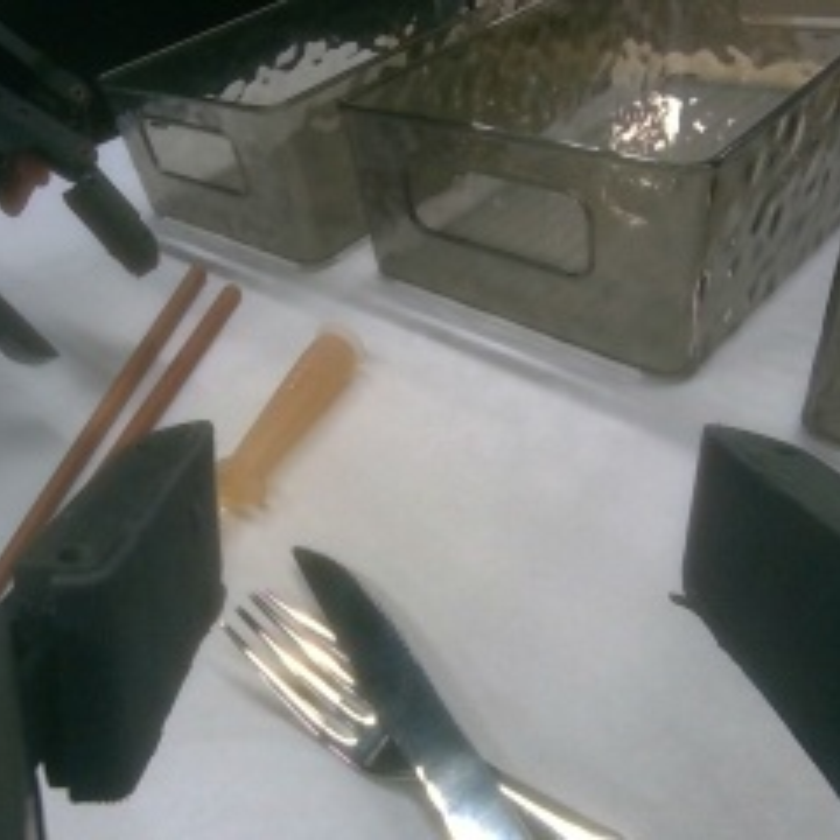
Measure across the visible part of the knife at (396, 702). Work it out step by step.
Real size ≈ 1.3 cm
Endpoints: (379, 713), (427, 684)
Size in the image = sqrt((427 - 379)^2 + (713 - 684)^2) = 56 px
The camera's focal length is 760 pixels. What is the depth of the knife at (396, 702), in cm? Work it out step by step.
Distance = focal length * real size / size in the image = 760 * 1.3 / 56 = 17.6 cm
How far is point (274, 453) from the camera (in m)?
0.263
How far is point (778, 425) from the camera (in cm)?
23.3
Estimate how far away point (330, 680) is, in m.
0.195
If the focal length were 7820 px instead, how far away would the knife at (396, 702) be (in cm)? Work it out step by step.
Distance = focal length * real size / size in the image = 7820 * 1.3 / 56 = 181.5 cm
